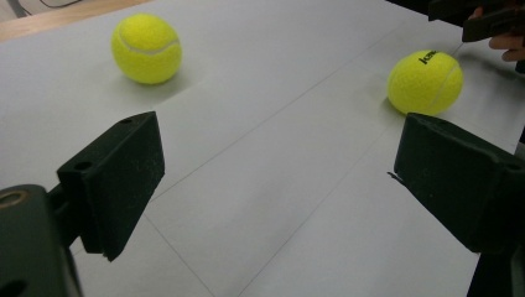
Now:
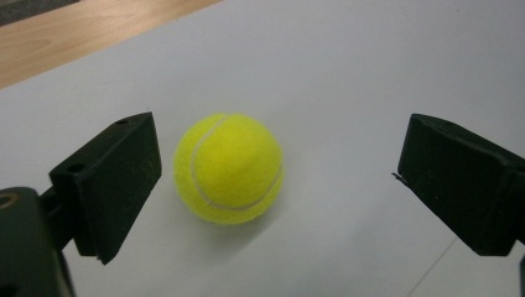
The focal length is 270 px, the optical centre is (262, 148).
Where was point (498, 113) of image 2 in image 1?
[339, 41]
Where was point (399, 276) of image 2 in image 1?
[264, 107]
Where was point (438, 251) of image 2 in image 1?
[293, 97]
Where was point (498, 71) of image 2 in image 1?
[341, 24]
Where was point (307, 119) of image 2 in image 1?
[208, 46]
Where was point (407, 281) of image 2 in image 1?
[270, 109]
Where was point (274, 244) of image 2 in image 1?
[181, 96]
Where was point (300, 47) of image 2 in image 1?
[206, 17]
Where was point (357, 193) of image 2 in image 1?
[239, 75]
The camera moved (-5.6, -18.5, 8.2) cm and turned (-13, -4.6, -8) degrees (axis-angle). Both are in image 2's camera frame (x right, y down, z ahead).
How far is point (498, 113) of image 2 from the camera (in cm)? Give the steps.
In image 1: (339, 41)
Lens distortion: small
With the camera's turn undone = (339, 41) rotated by (13, 4.6, 8) degrees = (396, -27)
Parallax in y = -27 - 113 = -140 px
Pixels from centre = -27 - 148 = -175 px
Depth = (focal length * move down - pixels from centre * move ahead) / parallax = (270 * (-18.5) - (-175) * 8.2) / (-140) = (-4995 - (-1435)) / (-140) = -3560 / (-140) = 25.4 cm
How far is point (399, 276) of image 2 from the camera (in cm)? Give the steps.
In image 1: (264, 107)
Lens distortion: small
With the camera's turn undone = (264, 107) rotated by (13, 4.6, 8) degrees = (297, 43)
Parallax in y = 43 - 276 = -233 px
Pixels from centre = 43 - 148 = -105 px
Depth = (focal length * move down - pixels from centre * move ahead) / parallax = (270 * (-18.5) - (-105) * 8.2) / (-233) = (-4995 - (-861)) / (-233) = -4134 / (-233) = 17.7 cm
